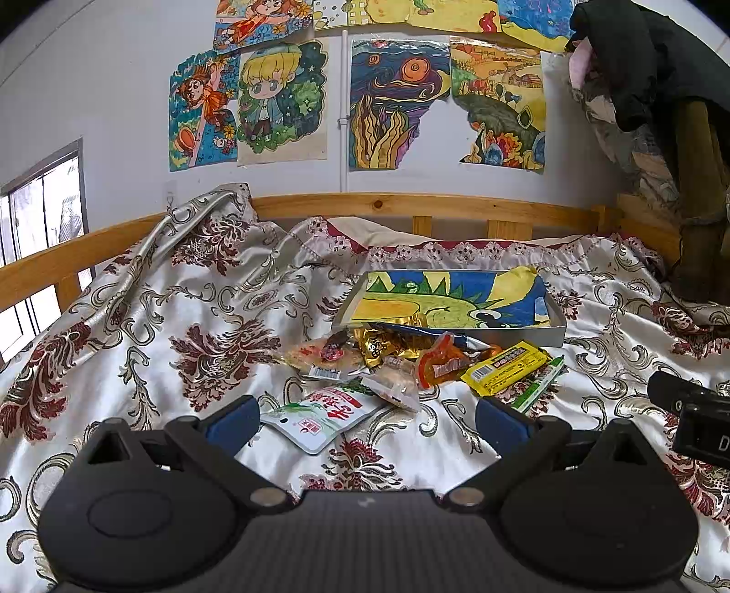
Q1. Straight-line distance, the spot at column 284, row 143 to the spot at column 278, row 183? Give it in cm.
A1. 11.2 cm

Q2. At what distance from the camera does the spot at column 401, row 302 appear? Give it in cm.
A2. 63.5 cm

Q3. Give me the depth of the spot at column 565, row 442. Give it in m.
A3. 0.077 m

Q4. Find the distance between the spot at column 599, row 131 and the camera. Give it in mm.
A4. 603 mm

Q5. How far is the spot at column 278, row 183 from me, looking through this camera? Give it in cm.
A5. 84.6 cm

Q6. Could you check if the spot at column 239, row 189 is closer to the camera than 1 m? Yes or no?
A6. Yes

